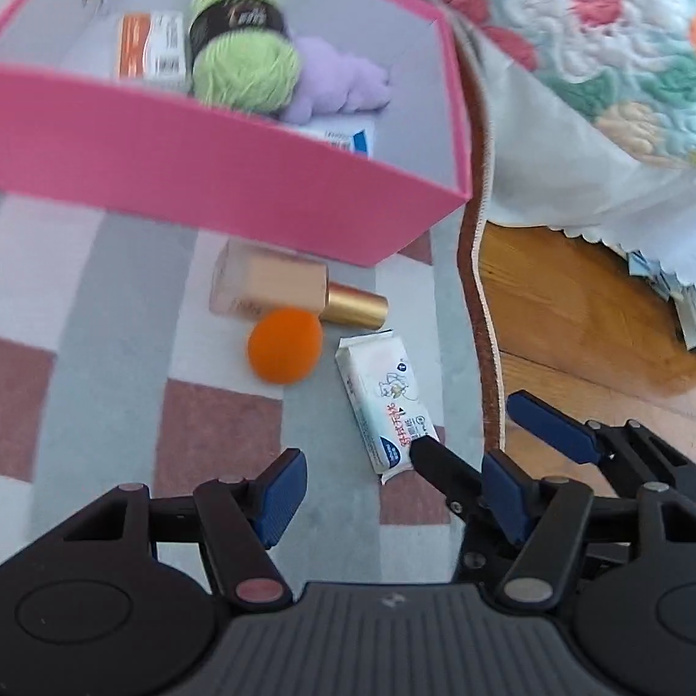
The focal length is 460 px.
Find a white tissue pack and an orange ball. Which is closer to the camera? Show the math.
White tissue pack: pixel (390, 406), depth ≈ 27.2 cm
Orange ball: pixel (284, 345), depth ≈ 23.4 cm
Comparison: 23.4 < 27.2
Answer: orange ball
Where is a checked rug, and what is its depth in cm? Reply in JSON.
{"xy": [51, 317], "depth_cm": 19.4}
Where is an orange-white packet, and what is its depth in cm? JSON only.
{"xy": [151, 45], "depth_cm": 23.4}
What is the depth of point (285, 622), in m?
0.053
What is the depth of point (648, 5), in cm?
22.3
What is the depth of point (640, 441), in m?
0.198
